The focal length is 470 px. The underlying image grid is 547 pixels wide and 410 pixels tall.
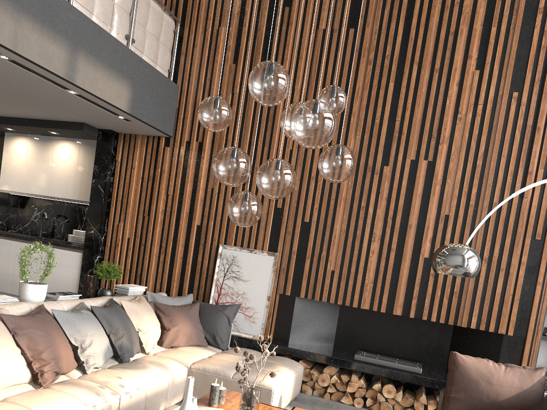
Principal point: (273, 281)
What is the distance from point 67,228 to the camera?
6.76m

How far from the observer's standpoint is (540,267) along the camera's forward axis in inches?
176

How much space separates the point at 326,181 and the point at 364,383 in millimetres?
2202

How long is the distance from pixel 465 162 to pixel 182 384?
3.47 meters

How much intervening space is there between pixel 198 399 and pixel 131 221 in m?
3.25

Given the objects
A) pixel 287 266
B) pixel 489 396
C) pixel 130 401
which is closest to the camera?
pixel 130 401

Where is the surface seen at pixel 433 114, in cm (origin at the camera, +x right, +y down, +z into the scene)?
(163, -169, 475)

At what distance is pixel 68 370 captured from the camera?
3322mm

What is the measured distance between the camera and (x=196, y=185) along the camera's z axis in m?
5.58

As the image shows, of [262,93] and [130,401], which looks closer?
[262,93]

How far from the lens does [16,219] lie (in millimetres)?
7035

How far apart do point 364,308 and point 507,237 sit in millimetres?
1552

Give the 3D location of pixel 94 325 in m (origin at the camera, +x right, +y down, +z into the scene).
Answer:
(-1.40, 0.35, 3.66)

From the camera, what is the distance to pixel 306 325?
5360 mm

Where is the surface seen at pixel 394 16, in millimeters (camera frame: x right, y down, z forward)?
(1251, -2739, 4834)

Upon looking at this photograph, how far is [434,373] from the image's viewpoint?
4863 mm

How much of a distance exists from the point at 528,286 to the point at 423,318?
3.33 feet

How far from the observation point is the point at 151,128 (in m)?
5.35

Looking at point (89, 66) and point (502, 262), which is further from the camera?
point (502, 262)

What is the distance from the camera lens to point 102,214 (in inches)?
231

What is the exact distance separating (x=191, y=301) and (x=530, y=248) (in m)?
3.51

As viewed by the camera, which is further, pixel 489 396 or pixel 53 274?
pixel 53 274

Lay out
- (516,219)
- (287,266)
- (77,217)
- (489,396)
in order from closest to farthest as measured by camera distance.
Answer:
1. (489,396)
2. (516,219)
3. (287,266)
4. (77,217)
